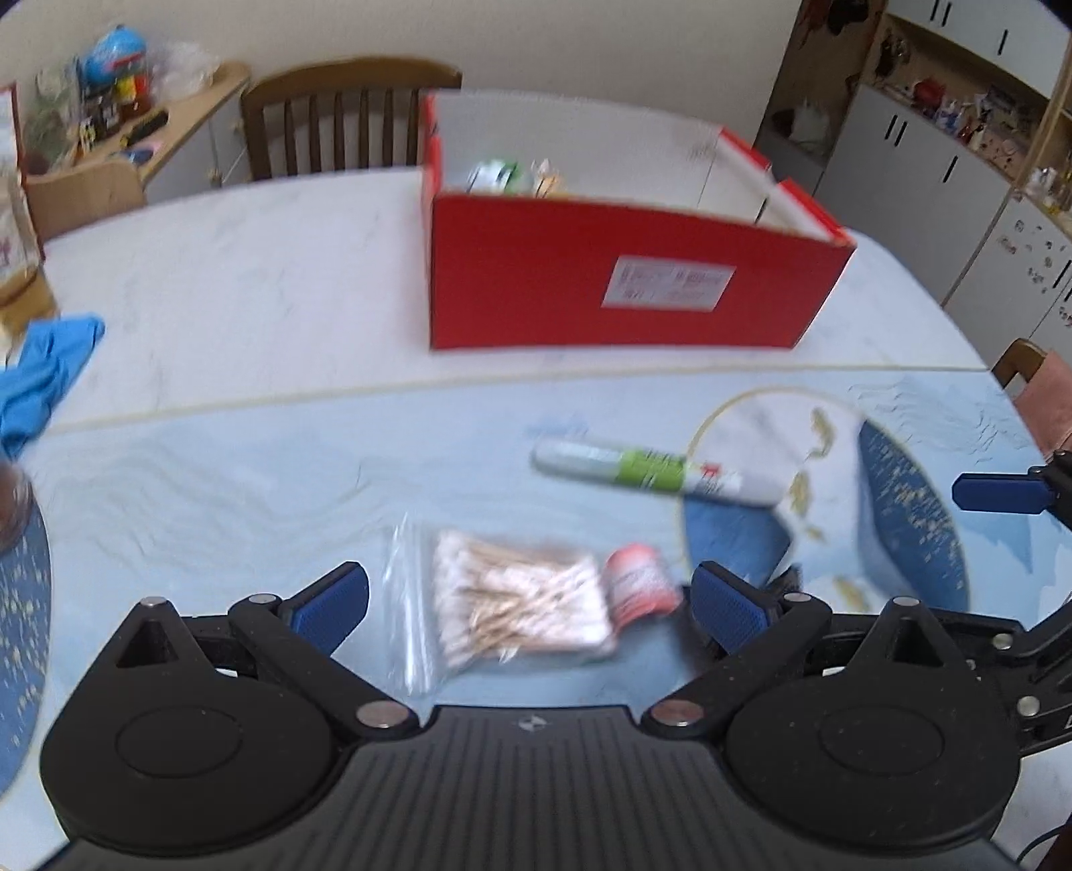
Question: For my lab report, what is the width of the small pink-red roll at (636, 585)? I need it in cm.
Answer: I'd estimate 2.6 centimeters.

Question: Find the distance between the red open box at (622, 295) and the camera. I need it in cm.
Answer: I'd estimate 28.8 centimeters.

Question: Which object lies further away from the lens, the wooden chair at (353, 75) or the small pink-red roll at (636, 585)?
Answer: It's the wooden chair.

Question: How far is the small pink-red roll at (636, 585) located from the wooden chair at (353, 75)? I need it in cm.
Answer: 106.3 centimeters

